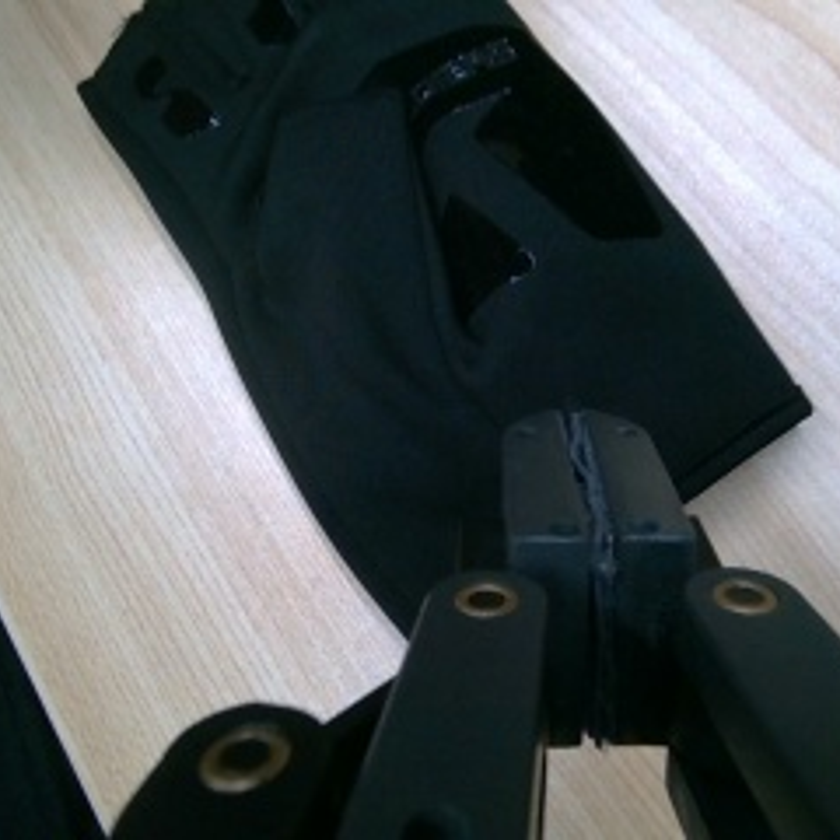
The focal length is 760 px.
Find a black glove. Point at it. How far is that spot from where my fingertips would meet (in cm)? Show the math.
Where the fingertips would meet: pixel (566, 463), depth ≈ 11.2 cm
Black glove: pixel (460, 271), depth ≈ 15.9 cm
Forward = object depth - fingertip depth = 15.9 - 11.2 = 4.7 cm
Right of the fingertips ≈ -1.8 cm
Down from the fingertips ≈ -3.7 cm
Straight-line distance = sqrt(forward^2 + right^2 + down^2) = sqrt(4.7^2 + (-1.8)^2 + (-3.7)^2) = 6.2 cm
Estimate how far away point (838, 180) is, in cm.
16.5
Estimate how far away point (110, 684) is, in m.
0.166
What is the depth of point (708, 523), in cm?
15.4
